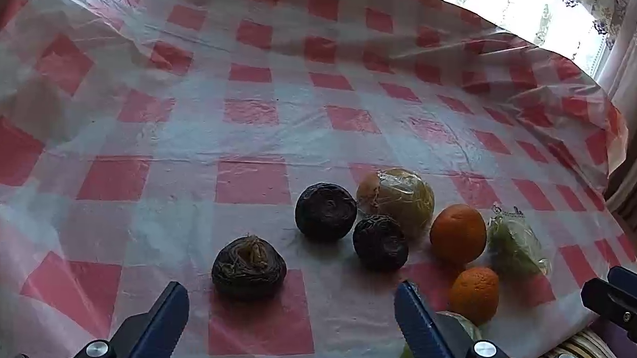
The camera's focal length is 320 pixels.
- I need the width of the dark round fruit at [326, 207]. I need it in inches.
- 1.6 in
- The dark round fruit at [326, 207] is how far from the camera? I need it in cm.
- 20.5 cm
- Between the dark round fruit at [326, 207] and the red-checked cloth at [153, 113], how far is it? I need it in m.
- 0.216 m
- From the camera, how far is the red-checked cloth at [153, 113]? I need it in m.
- 0.299 m
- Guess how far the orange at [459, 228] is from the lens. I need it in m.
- 0.194 m
